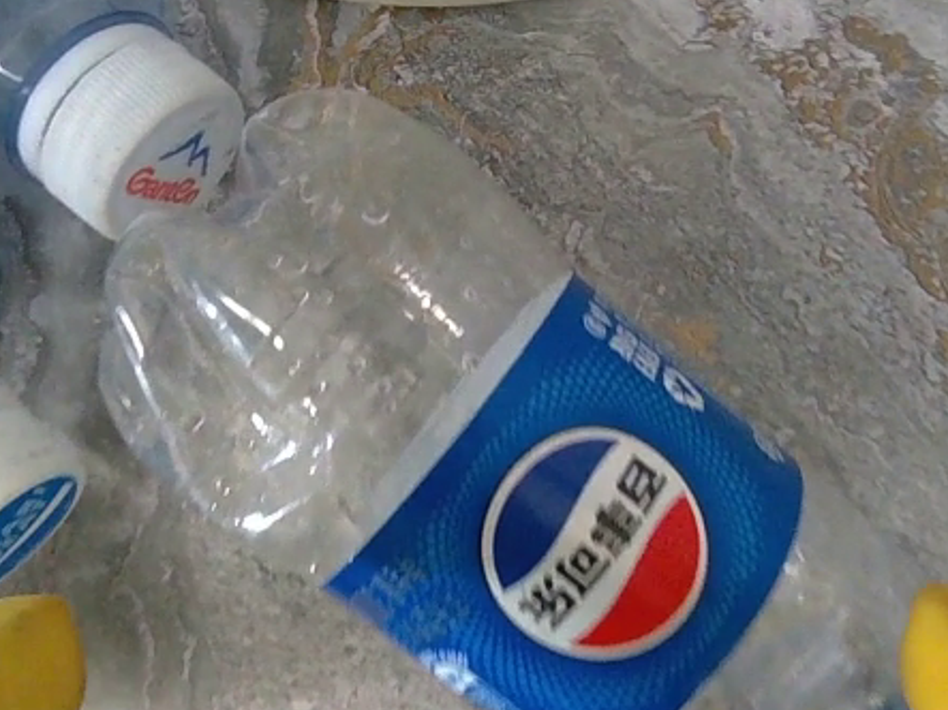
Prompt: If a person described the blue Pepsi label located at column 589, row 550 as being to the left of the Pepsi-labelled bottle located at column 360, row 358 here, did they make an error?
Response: yes

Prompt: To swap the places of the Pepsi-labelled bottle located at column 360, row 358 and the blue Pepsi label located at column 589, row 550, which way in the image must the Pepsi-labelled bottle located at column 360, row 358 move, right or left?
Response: right

